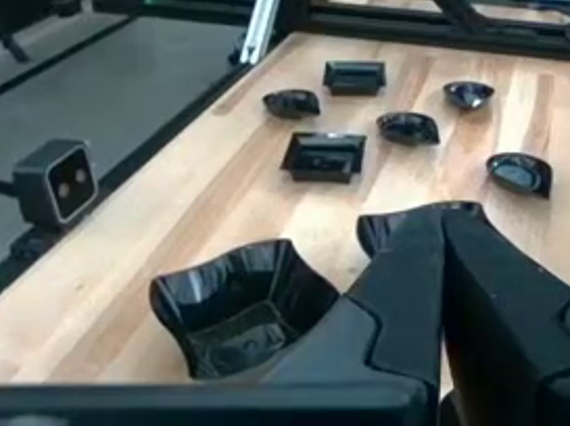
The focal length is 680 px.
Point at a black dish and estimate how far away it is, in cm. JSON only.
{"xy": [520, 172], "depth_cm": 53.2}
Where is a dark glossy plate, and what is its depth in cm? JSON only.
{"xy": [468, 95], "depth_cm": 65.7}
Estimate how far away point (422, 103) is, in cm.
66.5
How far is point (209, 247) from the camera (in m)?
0.46
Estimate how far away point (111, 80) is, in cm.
273.8
